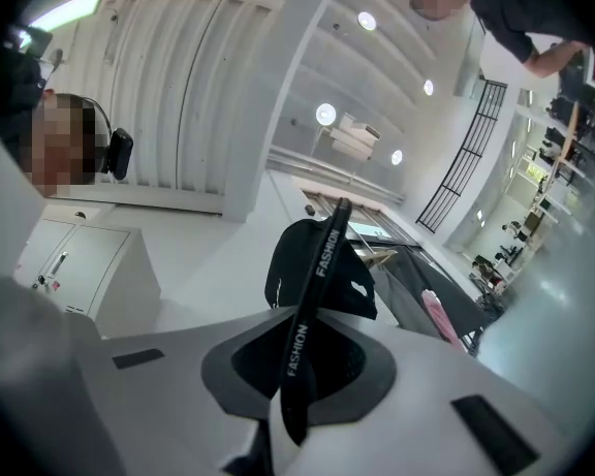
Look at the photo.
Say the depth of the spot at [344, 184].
About 426.7 cm.
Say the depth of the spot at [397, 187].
About 534.2 cm.
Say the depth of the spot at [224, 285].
About 90.3 cm.
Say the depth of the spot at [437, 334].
About 32.5 cm.
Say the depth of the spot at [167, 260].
About 86.8 cm.
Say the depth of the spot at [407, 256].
About 57.9 cm.
